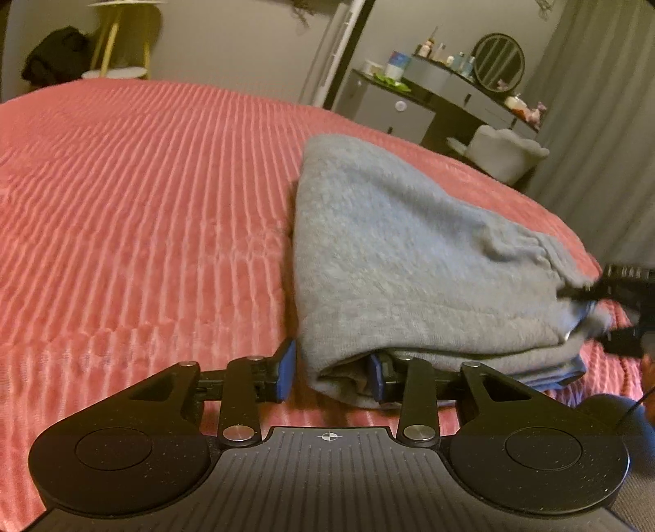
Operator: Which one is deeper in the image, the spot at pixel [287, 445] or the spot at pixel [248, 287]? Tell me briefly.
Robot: The spot at pixel [248, 287] is farther.
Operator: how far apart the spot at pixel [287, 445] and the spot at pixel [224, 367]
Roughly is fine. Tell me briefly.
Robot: approx 4 inches
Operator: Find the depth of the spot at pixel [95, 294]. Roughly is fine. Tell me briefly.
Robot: About 6 inches.
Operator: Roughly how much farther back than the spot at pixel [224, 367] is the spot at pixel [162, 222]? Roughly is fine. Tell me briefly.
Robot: Looks like 2 inches.
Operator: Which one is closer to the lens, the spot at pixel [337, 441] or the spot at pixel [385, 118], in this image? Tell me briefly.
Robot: The spot at pixel [337, 441] is closer.
